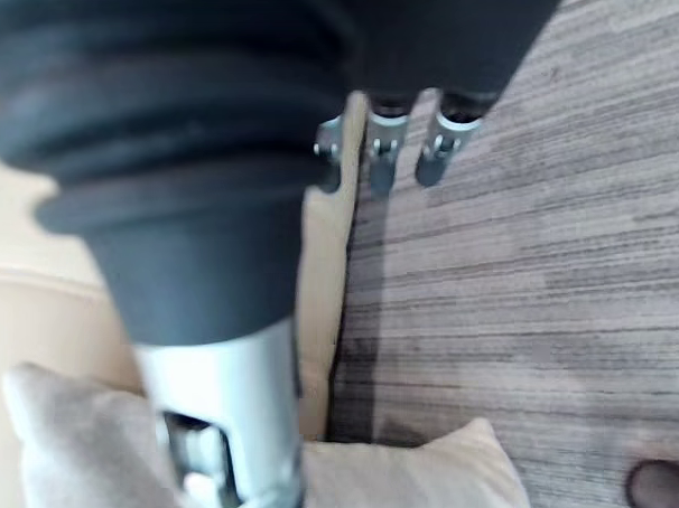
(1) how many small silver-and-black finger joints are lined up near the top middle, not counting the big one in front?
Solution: three
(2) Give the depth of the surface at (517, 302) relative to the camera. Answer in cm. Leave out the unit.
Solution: 44.1
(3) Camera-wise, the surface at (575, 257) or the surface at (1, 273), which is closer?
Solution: surface at (1, 273)
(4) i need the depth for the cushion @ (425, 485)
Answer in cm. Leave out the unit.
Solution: 24.0
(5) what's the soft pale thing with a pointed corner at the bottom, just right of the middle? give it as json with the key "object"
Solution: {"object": "cushion"}
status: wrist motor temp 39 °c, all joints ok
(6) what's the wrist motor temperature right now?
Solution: the wrist motor is at 39 °c.
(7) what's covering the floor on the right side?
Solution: grey striped carpet
